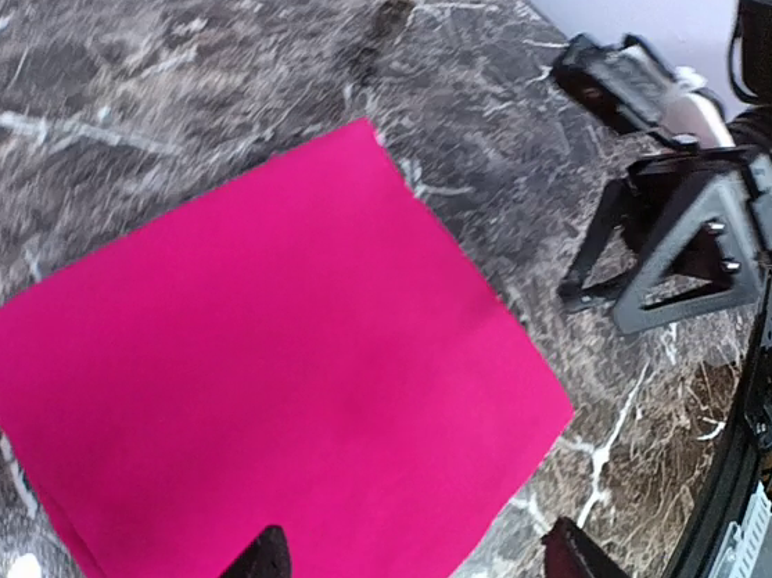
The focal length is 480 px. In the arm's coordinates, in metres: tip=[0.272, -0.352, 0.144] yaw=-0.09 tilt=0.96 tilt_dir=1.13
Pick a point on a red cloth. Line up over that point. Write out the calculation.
Red cloth: at (288, 355)
Spot straight below the gripper: (294, 525)
Offset right in the picture: about -0.011 m
Offset up in the picture: about 0.077 m
Picture right, in the arm's axes = (cos(yaw), sin(yaw)) = (cos(-0.09), sin(-0.09)) = (0.996, -0.090)
Picture up, in the arm's axes = (-sin(yaw), cos(yaw)) = (0.090, 0.996)
Move = offset right * picture right + offset up * picture up = -0.011 * (0.996, -0.090) + 0.077 * (0.090, 0.996) = (-0.004, 0.078) m
Goal = tip + move = (0.272, -0.352) + (-0.004, 0.078) = (0.268, -0.274) m
Distance to move = sqrt((-0.004)^2 + 0.078^2) = 0.078 m
Lined up before the move (within 0.02 m)? 0.078 >= 0.02, so no
